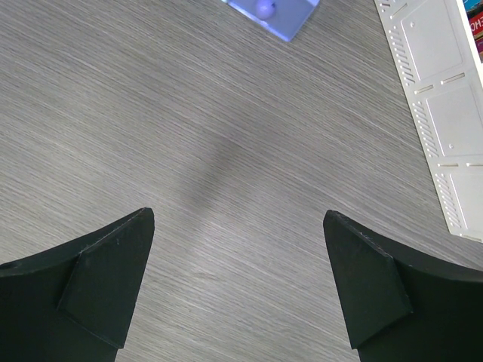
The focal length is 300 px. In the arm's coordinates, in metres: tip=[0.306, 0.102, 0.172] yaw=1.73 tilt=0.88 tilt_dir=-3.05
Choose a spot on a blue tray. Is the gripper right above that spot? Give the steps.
Blue tray: at (292, 13)
Where the gripper would land: (226, 198)
Error right in the image ~ 0.065 m
Error up in the image ~ 0.191 m
Image right, in the arm's axes = (cos(yaw), sin(yaw)) = (cos(1.73), sin(1.73)) = (-0.159, 0.987)
Image up, in the arm's axes = (-sin(yaw), cos(yaw)) = (-0.987, -0.159)
Move = error right * image right + error up * image up = 0.065 * (-0.159, 0.987) + 0.191 * (-0.987, -0.159) = (-0.199, 0.034) m
New position = tip + move = (0.306, 0.102) + (-0.199, 0.034) = (0.107, 0.136) m
Distance to move = sqrt((-0.199)**2 + 0.034**2) = 0.202 m
Lined up (within 0.02 m)? 0.202 >= 0.02, so no
